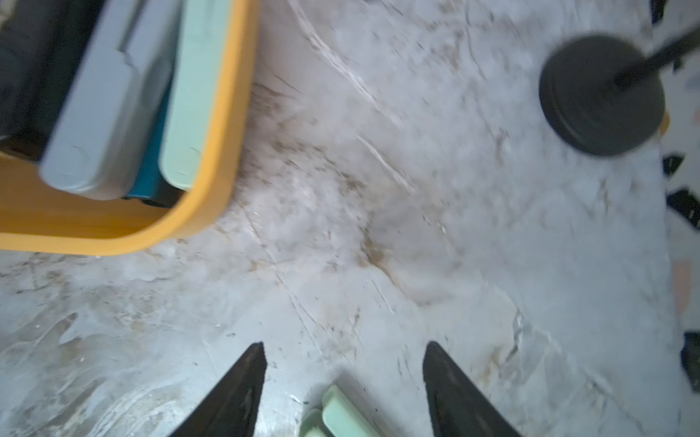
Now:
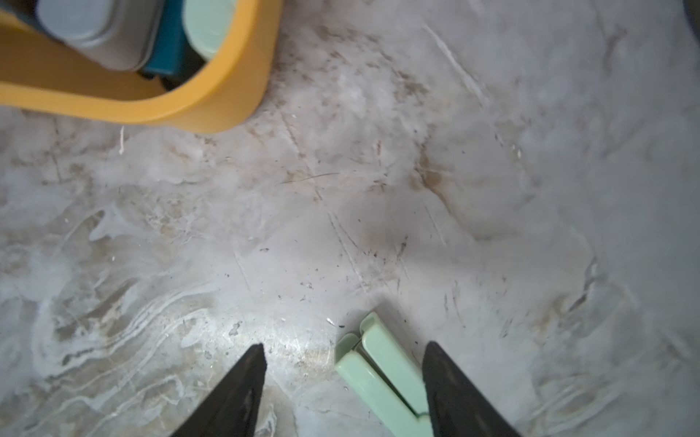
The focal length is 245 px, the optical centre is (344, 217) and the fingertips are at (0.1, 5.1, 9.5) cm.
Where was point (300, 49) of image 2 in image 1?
[260, 160]
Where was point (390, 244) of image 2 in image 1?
[345, 317]
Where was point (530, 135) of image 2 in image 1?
[450, 214]
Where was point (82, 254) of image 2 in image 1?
[50, 358]
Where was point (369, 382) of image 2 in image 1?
out of view
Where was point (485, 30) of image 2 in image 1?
[405, 138]
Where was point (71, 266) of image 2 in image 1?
[37, 372]
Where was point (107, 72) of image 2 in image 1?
[94, 201]
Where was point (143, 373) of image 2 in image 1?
out of view
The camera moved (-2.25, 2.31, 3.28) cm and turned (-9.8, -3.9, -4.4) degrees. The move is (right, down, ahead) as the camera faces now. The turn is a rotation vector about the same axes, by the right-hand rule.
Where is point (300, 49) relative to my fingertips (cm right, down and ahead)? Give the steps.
In image 1: (260, 160)
Lens distortion: small, but non-square pixels can throw off triangulation
Depth ≈ 16.9 cm
Right of the camera ≈ -3.1 cm
Down from the camera ≈ -10.8 cm
From the fingertips = (right, down, depth) - fingertips = (-3.1, -10.8, 16.9) - (0.1, 5.1, 9.5) = (-3.2, -15.9, 7.4) cm
Would the fingertips close on that exact spot? no
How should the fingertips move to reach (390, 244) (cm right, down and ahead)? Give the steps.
In image 1: (345, 317)
Lens distortion: small
Corrected for the turn = (345, 317) rotated by (9.8, 3.9, 4.4) degrees = (356, 271)
Shift in x = 356 - 390 = -34 px
Pixels from centre = 356 - 344 = 12 px
Depth = (focal length · move right - pixels from centre · move ahead) / shift = (245 · (-2.25) - 12 · 3.28) / (-34) = (-551.25 - 39.36) / (-34) = -590.61 / (-34) = 17.4 cm
Right of the camera = (x - centre x) · depth / focal length = (390 - 344) · 17.4 / 245 = 3.3 cm
Down from the camera = (y - centre y) · depth / focal length = (244 - 217) · 17.4 / 245 = 1.9 cm
From the fingertips = (right, down, depth) - fingertips = (3.3, 1.9, 17.4) - (0.1, 5.1, 9.5) = (3.2, -3.2, 7.9) cm
Would the fingertips close on that exact spot? no
